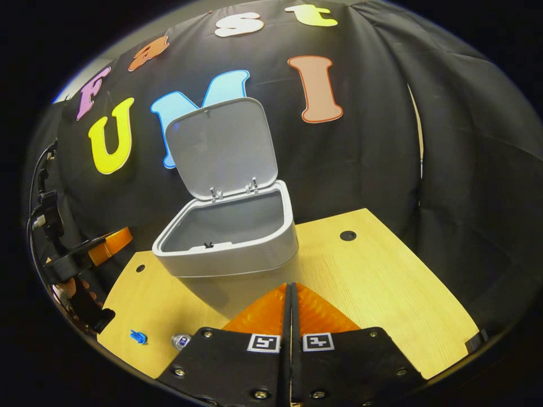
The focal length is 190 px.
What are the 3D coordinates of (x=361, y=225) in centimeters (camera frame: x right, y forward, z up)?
(29.6, 53.9, -8.3)

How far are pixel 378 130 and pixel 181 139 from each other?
1.966 ft

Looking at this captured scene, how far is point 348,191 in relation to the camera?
0.639 meters

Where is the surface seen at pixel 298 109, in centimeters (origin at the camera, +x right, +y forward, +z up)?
(7.7, 49.6, 33.9)

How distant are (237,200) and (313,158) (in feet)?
1.136

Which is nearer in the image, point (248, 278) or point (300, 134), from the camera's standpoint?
point (248, 278)

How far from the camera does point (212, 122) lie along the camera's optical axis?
0.903 ft

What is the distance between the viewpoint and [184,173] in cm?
32.7

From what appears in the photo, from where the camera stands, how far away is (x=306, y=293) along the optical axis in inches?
4.62

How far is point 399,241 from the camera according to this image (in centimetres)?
41.2

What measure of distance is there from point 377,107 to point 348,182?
0.345 metres

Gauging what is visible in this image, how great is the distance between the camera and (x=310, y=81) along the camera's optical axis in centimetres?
44.8

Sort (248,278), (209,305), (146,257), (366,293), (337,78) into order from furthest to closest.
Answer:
(146,257) → (337,78) → (366,293) → (209,305) → (248,278)

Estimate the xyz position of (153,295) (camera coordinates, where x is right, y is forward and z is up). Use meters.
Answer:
(-0.408, 0.430, -0.338)

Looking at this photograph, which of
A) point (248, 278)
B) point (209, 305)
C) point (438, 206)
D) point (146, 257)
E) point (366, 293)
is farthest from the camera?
point (146, 257)

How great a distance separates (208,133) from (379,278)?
0.493m

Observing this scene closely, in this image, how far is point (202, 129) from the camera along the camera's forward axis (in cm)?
28.2

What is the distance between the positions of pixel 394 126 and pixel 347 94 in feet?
0.671

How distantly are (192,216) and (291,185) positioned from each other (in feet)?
1.215

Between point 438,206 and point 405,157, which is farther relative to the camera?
point 405,157

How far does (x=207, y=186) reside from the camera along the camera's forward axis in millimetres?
345

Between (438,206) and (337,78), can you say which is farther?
(337,78)

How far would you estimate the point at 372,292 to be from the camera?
0.980 feet
